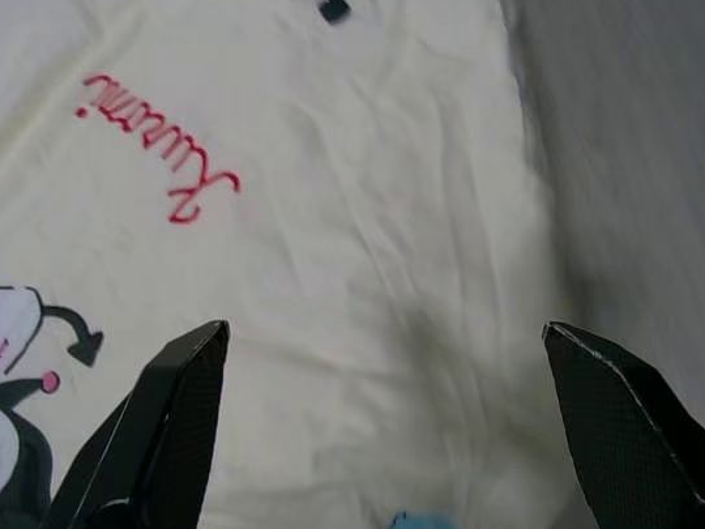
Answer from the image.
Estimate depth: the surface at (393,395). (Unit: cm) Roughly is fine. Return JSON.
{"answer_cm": 22}
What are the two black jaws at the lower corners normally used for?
Gripping and holding objects
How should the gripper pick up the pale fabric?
Pinch a raised fold of the fabric gently between the jaws and lift it slowly.
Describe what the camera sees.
A wrinkled, cream-coloured cloth with red cursive lettering and part of a cartoon design lies across most of the view, with a grey surface to its right. Two dark gripper jaws reach in from the lower corners. A small dark object or mark is at the top edge, and a bit of something blue shows at the bottom edge.
